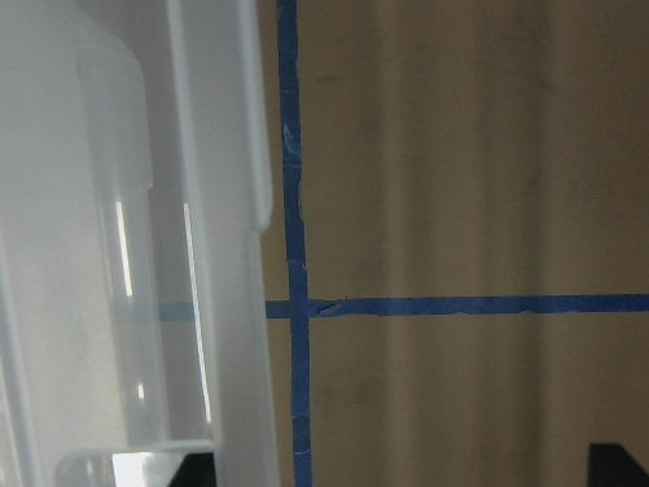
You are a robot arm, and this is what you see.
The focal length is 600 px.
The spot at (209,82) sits 169 mm from the camera.
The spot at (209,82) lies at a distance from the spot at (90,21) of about 151 mm.
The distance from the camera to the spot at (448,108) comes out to 300 mm.
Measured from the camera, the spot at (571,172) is 304 mm away.
